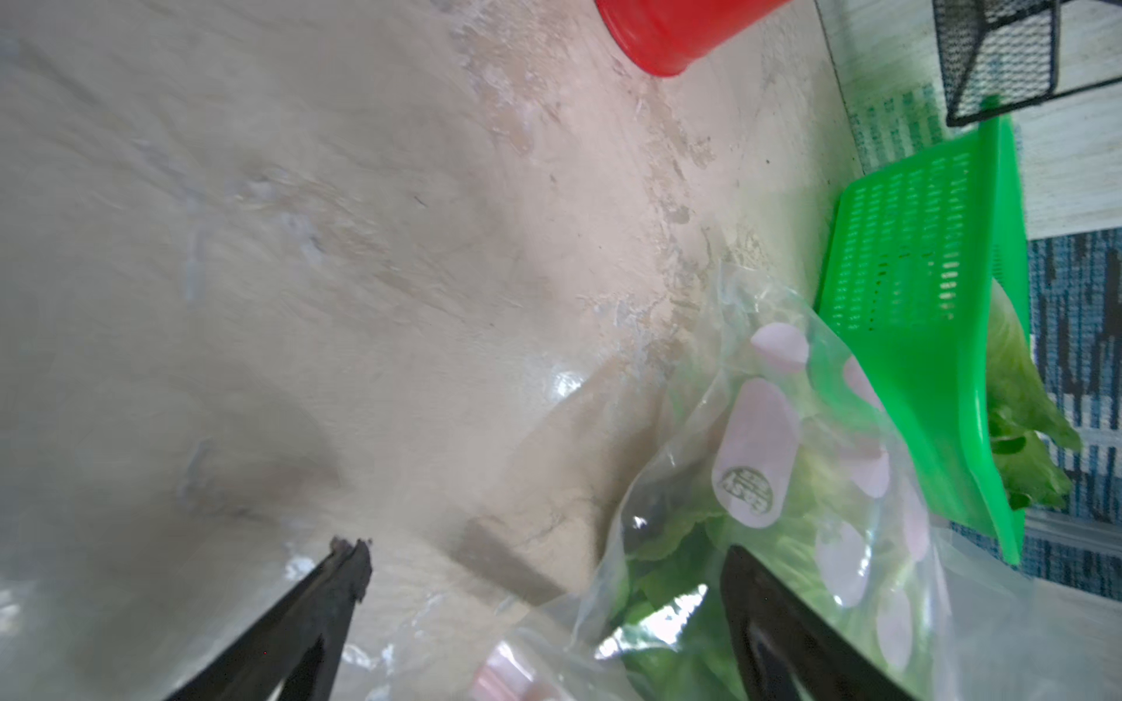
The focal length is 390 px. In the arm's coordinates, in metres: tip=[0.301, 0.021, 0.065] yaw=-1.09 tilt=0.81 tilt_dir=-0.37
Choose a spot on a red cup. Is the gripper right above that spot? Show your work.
Red cup: at (668, 33)
Spot straight below the gripper: (456, 503)
Offset right in the image ~ 0.089 m
Offset up in the image ~ 0.180 m
Image right, in the arm's axes = (cos(yaw), sin(yaw)) = (cos(-1.09), sin(-1.09)) = (0.462, -0.887)
Image up, in the arm's axes = (-sin(yaw), cos(yaw)) = (0.887, 0.462)
Move = offset right * image right + offset up * image up = 0.089 * (0.462, -0.887) + 0.180 * (0.887, 0.462) = (0.201, 0.004) m
Target = tip + move = (0.301, 0.021) + (0.201, 0.004) = (0.502, 0.025) m
Distance to move = sqrt(0.201**2 + 0.004**2) = 0.201 m
Lined up (within 0.02 m)? 0.201 >= 0.02, so no
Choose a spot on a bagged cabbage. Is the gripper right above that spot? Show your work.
Bagged cabbage: at (781, 471)
Spot straight below the gripper: (456, 503)
Offset right in the image ~ 0.117 m
Offset up in the image ~ 0.002 m
Image right, in the arm's axes = (cos(yaw), sin(yaw)) = (cos(-1.09), sin(-1.09)) = (0.462, -0.887)
Image up, in the arm's axes = (-sin(yaw), cos(yaw)) = (0.887, 0.462)
Move = offset right * image right + offset up * image up = 0.117 * (0.462, -0.887) + 0.002 * (0.887, 0.462) = (0.056, -0.103) m
Target = tip + move = (0.301, 0.021) + (0.056, -0.103) = (0.357, -0.082) m
Distance to move = sqrt(0.056**2 + (-0.103)**2) = 0.117 m
Lined up (within 0.02 m)? 0.117 >= 0.02, so no
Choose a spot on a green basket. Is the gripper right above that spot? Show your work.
Green basket: at (929, 229)
Spot straight below the gripper: (456, 503)
Offset right in the image ~ 0.307 m
Offset up in the image ~ 0.124 m
Image right, in the arm's axes = (cos(yaw), sin(yaw)) = (cos(-1.09), sin(-1.09)) = (0.462, -0.887)
Image up, in the arm's axes = (-sin(yaw), cos(yaw)) = (0.887, 0.462)
Move = offset right * image right + offset up * image up = 0.307 * (0.462, -0.887) + 0.124 * (0.887, 0.462) = (0.252, -0.215) m
Target = tip + move = (0.301, 0.021) + (0.252, -0.215) = (0.553, -0.194) m
Distance to move = sqrt(0.252**2 + (-0.215)**2) = 0.331 m
Lined up (within 0.02 m)? 0.331 >= 0.02, so no
